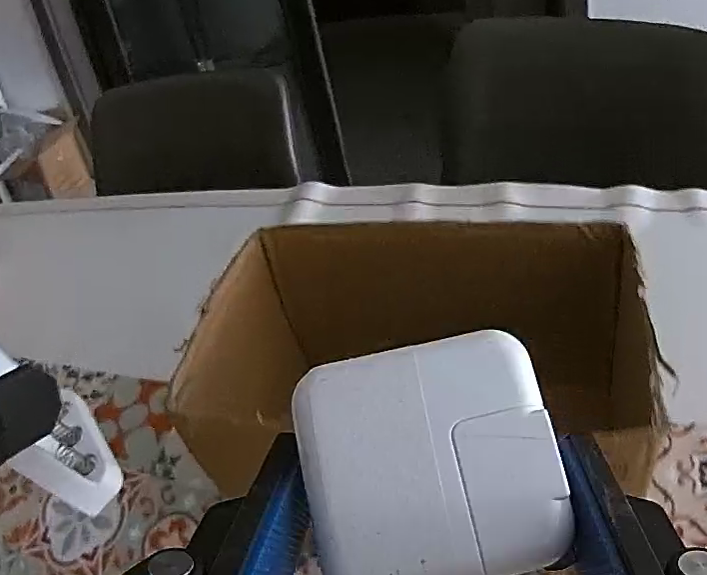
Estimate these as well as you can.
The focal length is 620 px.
The range offset of the surface at [44, 74] beyond the surface at [578, 260] is 1455 mm.
In this image, the depth of the surface at [35, 352] is roughly 615 mm.
Looking through the camera, the surface at [45, 78] is about 1815 mm away.
Looking through the camera, the surface at [204, 345] is about 341 mm away.
